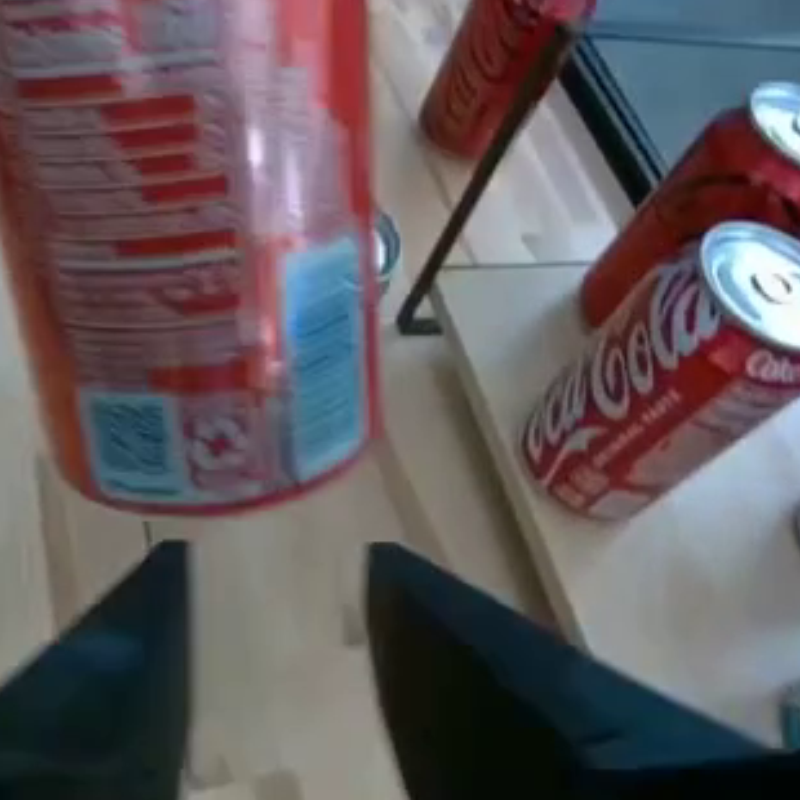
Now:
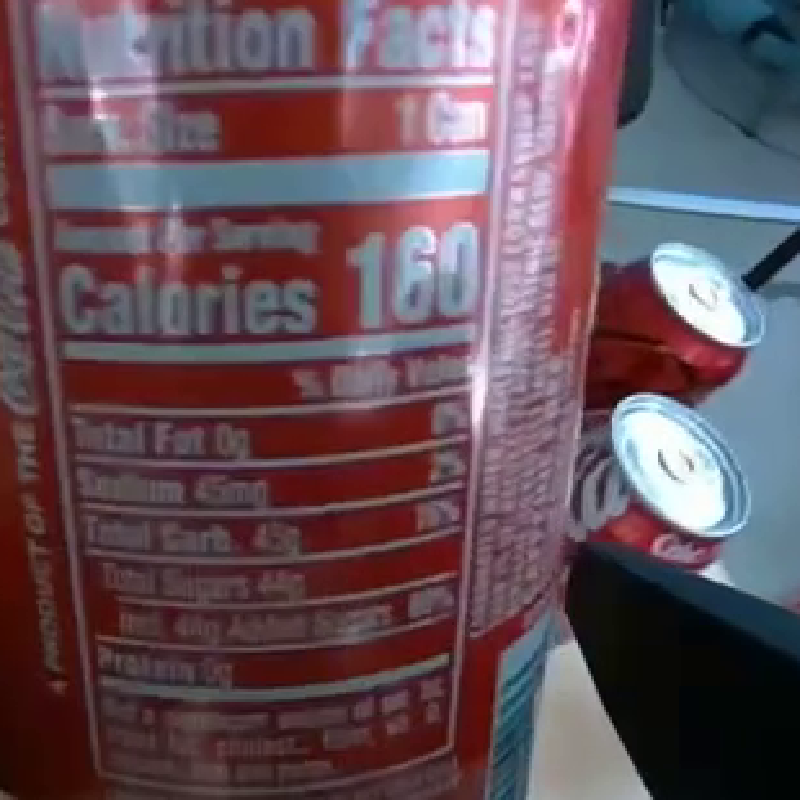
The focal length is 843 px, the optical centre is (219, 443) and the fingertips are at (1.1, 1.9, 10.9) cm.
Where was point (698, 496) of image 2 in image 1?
[795, 315]
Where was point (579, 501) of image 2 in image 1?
[668, 324]
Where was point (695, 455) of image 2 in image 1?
[793, 278]
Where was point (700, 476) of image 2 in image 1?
[798, 297]
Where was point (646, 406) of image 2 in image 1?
[739, 235]
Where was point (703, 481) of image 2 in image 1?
out of view
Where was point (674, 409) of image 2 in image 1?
[771, 236]
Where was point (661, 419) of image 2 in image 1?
[757, 246]
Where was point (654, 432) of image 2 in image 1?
[748, 258]
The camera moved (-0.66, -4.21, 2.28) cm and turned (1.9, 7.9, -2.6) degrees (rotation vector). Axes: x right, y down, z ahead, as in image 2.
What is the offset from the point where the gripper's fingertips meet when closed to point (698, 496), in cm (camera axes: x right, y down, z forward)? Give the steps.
In image 1: (795, 315)
Lens distortion: small
Without the rotation = (795, 315) rotated by (-1.9, -7.9, 2.6) degrees = (641, 374)
Parallax in y = 374 - 496 = -122 px
Pixels from centre = 374 - 443 = -69 px
Depth = (focal length × move down - pixels from centre × move ahead) / parallax = (843 × (-4.21) - (-69) × 2.28) / (-122) = (-3549.03 - (-157.32)) / (-122) = -3391.71 / (-122) = 27.8 cm
Right of the camera ≈ 16.0 cm
Down from the camera ≈ 1.8 cm
From the fingertips = (right, down, depth) - fingertips = (16.0, 1.8, 27.8) - (1.1, 1.9, 10.9) = (14.9, -0.1, 16.9) cm
Is that point where the fingertips would close? no
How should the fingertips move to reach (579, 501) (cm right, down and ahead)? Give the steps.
In image 1: (668, 324)
Lens distortion: small
Without the rotation = (668, 324) rotated by (-1.9, -7.9, 2.6) degrees = (531, 375)
Parallax in y = 375 - 501 = -126 px
Pixels from centre = 375 - 443 = -68 px
Depth = (focal length × move down - pixels from centre × move ahead) / parallax = (843 × (-4.21) - (-68) × 2.28) / (-126) = (-3549.03 - (-155.04)) / (-126) = -3393.99 / (-126) = 26.9 cm
Right of the camera = (x - centre x) × depth / focal length = (579 - 219) × 26.9 / 843 = 11.5 cm
Down from the camera = (y - centre y) × depth / focal length = (501 - 443) × 26.9 / 843 = 1.9 cm
From the fingertips = (right, down, depth) - fingertips = (11.5, 1.9, 26.9) - (1.1, 1.9, 10.9) = (10.4, 0.0, 16.0) cm
Is that point where the fingertips would close? no
